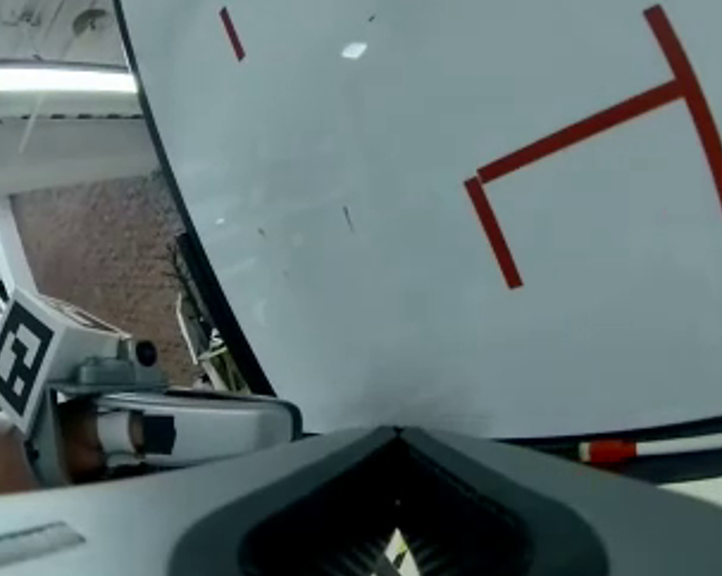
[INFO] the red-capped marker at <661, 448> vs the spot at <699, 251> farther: The red-capped marker at <661, 448>.
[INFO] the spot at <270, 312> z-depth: 416 millimetres.
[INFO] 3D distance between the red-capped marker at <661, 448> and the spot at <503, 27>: 298 millimetres.
